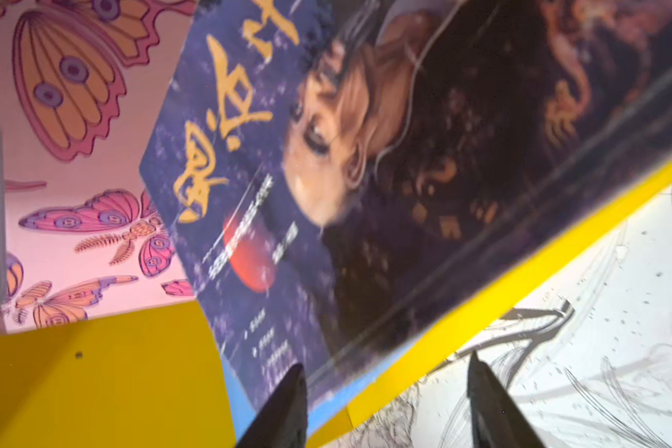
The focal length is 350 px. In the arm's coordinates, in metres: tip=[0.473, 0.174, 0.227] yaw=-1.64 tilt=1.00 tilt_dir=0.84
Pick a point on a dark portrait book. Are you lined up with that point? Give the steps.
Dark portrait book: pixel (458, 54)
Spot straight below the gripper: (631, 281)
Gap right in the picture ≈ 0.030 m (measured parallel to the ground, though from here the point appears left of the landing spot)
Gap up in the picture ≈ 0.075 m
Picture right, in the arm's axes = (cos(yaw), sin(yaw)) = (cos(-1.64), sin(-1.64)) = (-0.069, -0.998)
Picture up, in the arm's axes = (-sin(yaw), cos(yaw)) = (0.998, -0.069)
Move = gap right · picture right + gap up · picture up = 0.030 · (-0.069, -0.998) + 0.075 · (0.998, -0.069) = (0.073, -0.035) m
New position = tip + move = (0.473, 0.174) + (0.073, -0.035) = (0.546, 0.139) m
Distance to move = √(0.073² + (-0.035)²) = 0.081 m
Lined up (within 0.02 m)? 0.081 ≥ 0.02, so no
